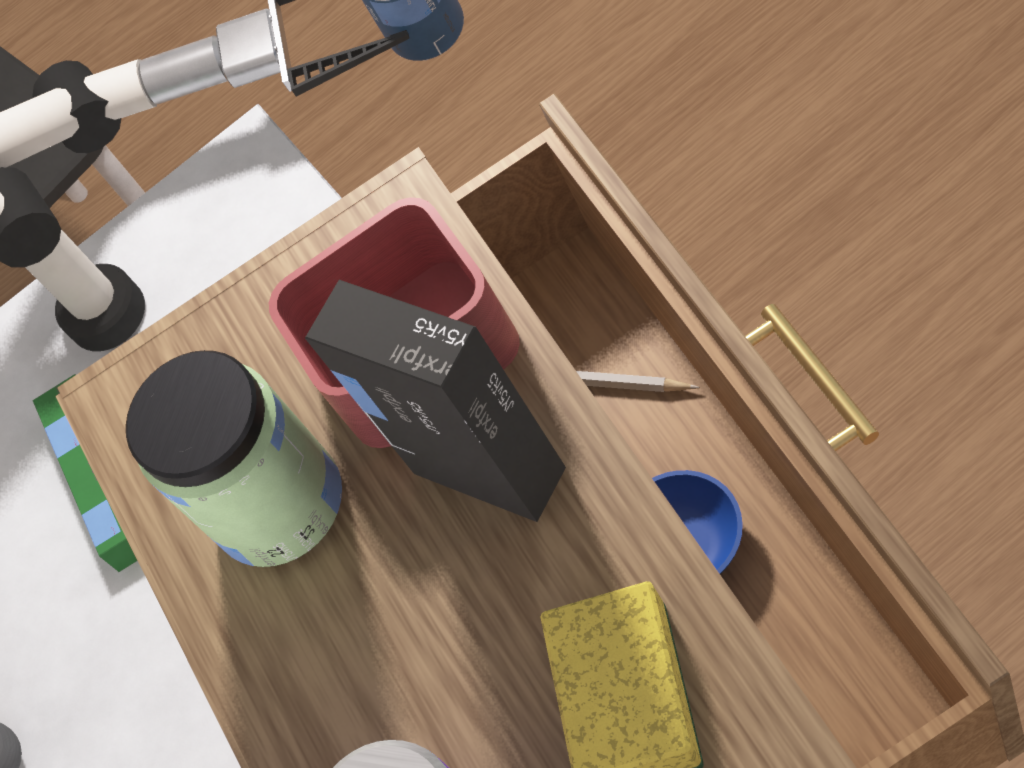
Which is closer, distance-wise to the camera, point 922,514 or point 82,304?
point 82,304

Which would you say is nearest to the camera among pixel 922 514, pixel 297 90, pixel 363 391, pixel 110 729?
pixel 363 391

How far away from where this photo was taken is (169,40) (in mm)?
3061

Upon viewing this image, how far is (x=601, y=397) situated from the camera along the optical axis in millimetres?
1271

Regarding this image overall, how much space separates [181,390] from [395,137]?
183.5 cm

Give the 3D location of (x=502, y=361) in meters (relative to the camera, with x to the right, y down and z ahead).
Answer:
(-0.005, -0.013, 1.129)

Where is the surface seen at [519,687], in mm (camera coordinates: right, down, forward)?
(4, 161, 1042)

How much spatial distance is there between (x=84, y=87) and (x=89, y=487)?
1.202ft

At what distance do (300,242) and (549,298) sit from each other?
187 millimetres

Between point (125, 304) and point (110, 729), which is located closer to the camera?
point (110, 729)

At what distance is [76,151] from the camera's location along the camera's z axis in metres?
1.787

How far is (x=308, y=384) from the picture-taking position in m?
1.170

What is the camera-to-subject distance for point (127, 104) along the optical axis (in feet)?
5.809

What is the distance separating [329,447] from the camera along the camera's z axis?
114.5cm

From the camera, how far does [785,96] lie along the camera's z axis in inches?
105.30

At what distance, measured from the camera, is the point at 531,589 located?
106.6cm

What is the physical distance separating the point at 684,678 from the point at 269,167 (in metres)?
0.947
